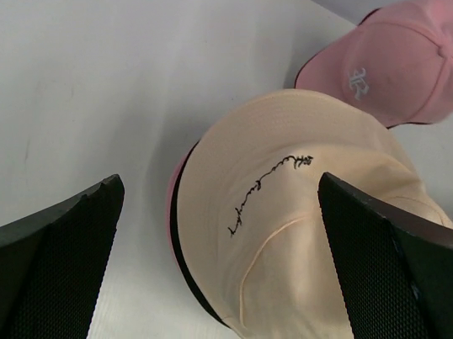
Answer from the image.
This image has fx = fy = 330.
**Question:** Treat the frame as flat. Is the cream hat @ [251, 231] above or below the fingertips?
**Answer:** below

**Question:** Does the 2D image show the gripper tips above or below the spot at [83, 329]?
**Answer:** above

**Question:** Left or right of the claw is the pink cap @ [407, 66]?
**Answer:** right

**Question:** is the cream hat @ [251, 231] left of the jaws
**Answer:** nope

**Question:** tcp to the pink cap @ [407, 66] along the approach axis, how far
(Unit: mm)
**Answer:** 249 mm

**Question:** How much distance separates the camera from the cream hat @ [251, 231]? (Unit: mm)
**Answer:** 224 mm

